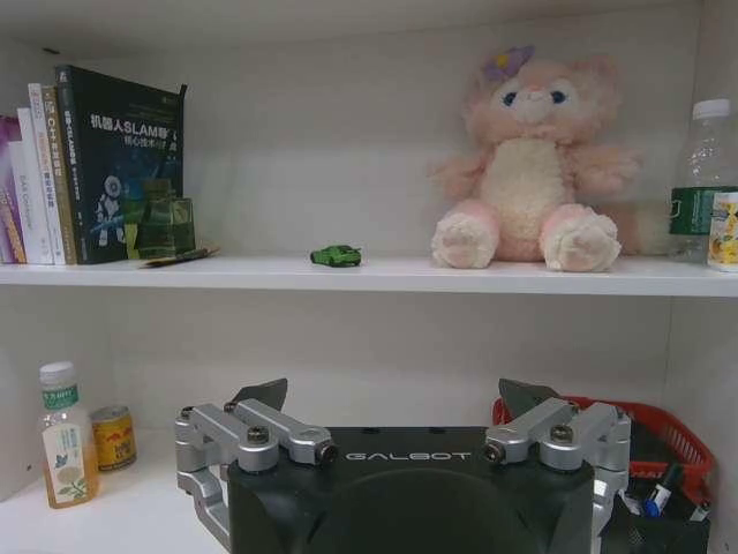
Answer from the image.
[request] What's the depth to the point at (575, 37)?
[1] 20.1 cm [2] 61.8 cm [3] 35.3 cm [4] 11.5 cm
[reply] [2] 61.8 cm
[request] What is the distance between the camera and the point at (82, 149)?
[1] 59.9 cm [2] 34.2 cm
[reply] [1] 59.9 cm
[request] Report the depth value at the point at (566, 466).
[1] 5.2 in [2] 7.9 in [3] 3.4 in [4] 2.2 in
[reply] [1] 5.2 in
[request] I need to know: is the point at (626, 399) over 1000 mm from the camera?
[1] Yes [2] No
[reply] [2] No
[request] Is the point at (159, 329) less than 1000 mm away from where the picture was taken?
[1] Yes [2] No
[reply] [1] Yes
